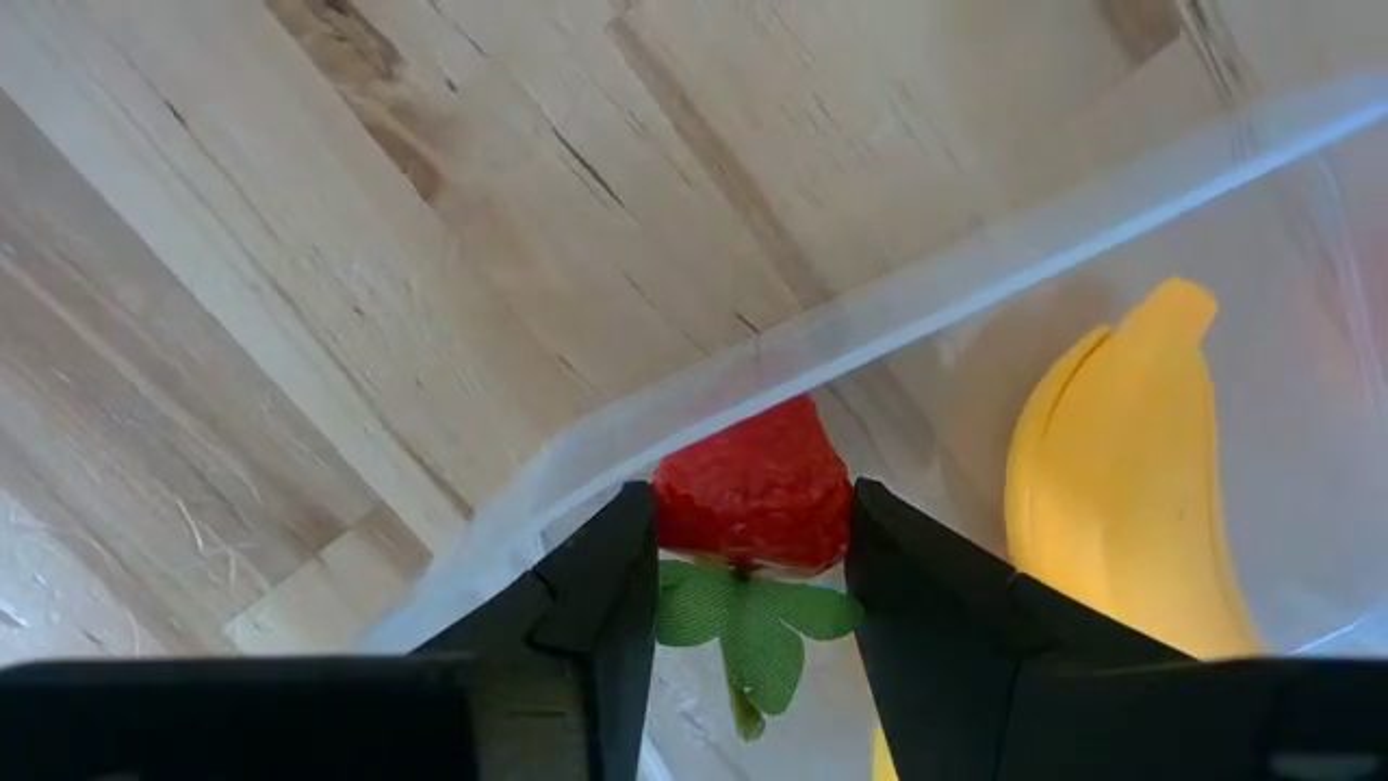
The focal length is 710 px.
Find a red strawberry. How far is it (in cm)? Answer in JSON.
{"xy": [755, 489], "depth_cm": 9.7}
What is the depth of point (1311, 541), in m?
0.151
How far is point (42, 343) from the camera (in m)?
0.121
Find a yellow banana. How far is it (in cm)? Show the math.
Pixel: (1135, 482)
Endpoints: (1004, 493), (1217, 465)
Span in the image = √((1217 − 1004)² + (493 − 465)²) = 215 px
True span ≈ 4.2 cm
Depth = focal length × true span / span in the image = 710 × 4.2 / 215 = 13.9 cm
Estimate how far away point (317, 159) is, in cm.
11.8
